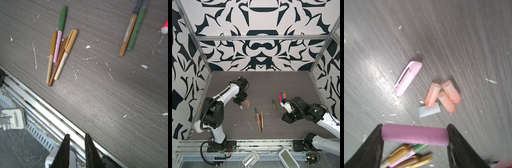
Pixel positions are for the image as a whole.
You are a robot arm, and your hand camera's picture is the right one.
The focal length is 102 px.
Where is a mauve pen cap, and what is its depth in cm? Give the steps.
Pixel: (414, 136)
Edges: (381, 132), (448, 137)
Apparent size = √((448 − 381)² + (137 − 132)²) = 67 px
Real size ≈ 5.5 cm
Depth = focal length × real size / apparent size = 102 × 5.5 / 67 = 8.4 cm
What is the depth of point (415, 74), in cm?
14.5
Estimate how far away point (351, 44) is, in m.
0.135
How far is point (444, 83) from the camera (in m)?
0.154
